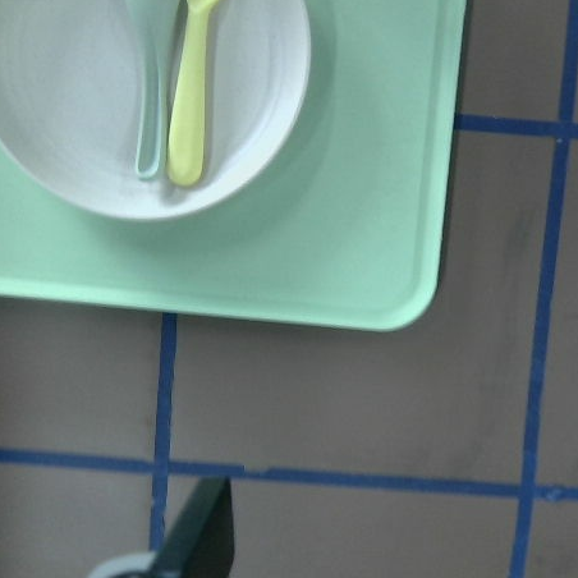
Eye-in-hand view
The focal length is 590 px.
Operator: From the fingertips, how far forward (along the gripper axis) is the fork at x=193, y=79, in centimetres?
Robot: 21.7 cm from the fingertips.
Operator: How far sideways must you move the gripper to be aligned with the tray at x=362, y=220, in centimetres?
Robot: Close to 1.5 cm left.
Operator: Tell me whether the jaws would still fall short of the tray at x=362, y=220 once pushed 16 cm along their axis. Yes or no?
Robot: yes
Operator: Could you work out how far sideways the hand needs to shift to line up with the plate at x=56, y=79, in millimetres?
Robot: 204 mm left, roughly.
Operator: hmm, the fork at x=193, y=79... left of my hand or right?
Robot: The fork at x=193, y=79? left.
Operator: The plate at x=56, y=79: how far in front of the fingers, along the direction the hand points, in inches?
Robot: 8.7 in.
